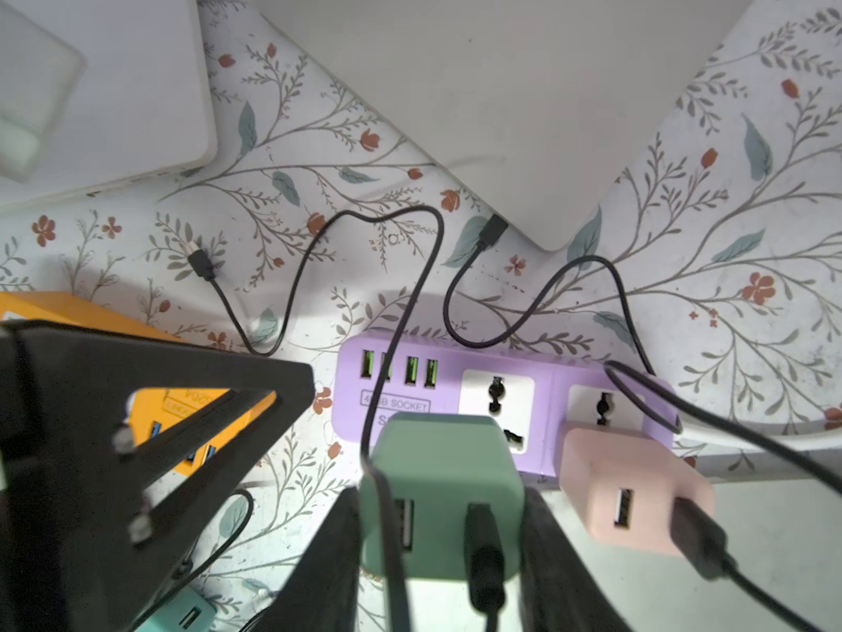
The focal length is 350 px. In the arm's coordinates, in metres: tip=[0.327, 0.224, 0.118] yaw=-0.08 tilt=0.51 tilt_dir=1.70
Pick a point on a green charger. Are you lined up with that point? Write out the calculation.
Green charger: at (442, 470)
Spot straight below the gripper: (441, 511)
Offset right in the image ≈ 0.001 m
Offset up in the image ≈ 0.014 m
Image right, in the arm's axes = (cos(yaw), sin(yaw)) = (cos(-0.08), sin(-0.08)) = (0.997, -0.080)
Image up, in the arm's axes = (-sin(yaw), cos(yaw)) = (0.080, 0.997)
Move = offset right · image right + offset up · image up = 0.001 · (0.997, -0.080) + 0.014 · (0.080, 0.997) = (0.002, 0.014) m
Goal = tip + move = (0.327, 0.224) + (0.002, 0.014) = (0.329, 0.238) m
Distance to move = √(0.002² + 0.014²) = 0.014 m
Lined up (within 0.02 m)? 0.014 < 0.02, so yes
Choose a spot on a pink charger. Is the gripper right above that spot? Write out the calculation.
Pink charger: at (634, 481)
Spot straight below the gripper: (441, 511)
Offset right in the image ≈ 0.061 m
Offset up in the image ≈ -0.002 m
Image right, in the arm's axes = (cos(yaw), sin(yaw)) = (cos(-0.08), sin(-0.08)) = (0.997, -0.080)
Image up, in the arm's axes = (-sin(yaw), cos(yaw)) = (0.080, 0.997)
Move = offset right · image right + offset up · image up = 0.061 · (0.997, -0.080) + (-0.002) · (0.080, 0.997) = (0.061, -0.007) m
Goal = tip + move = (0.327, 0.224) + (0.061, -0.007) = (0.388, 0.217) m
Distance to move = √(0.061² + (-0.007)²) = 0.061 m
Lined up (within 0.02 m)? 0.061 ≥ 0.02, so no
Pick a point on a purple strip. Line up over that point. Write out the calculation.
Purple strip: at (550, 377)
Spot straight below the gripper: (441, 511)
Offset right in the image ≈ 0.042 m
Offset up in the image ≈ 0.024 m
Image right, in the arm's axes = (cos(yaw), sin(yaw)) = (cos(-0.08), sin(-0.08)) = (0.997, -0.080)
Image up, in the arm's axes = (-sin(yaw), cos(yaw)) = (0.080, 0.997)
Move = offset right · image right + offset up · image up = 0.042 · (0.997, -0.080) + 0.024 · (0.080, 0.997) = (0.044, 0.021) m
Goal = tip + move = (0.327, 0.224) + (0.044, 0.021) = (0.371, 0.245) m
Distance to move = √(0.044² + 0.021²) = 0.049 m
Lined up before the move (within 0.02 m)? 0.049 ≥ 0.02, so no
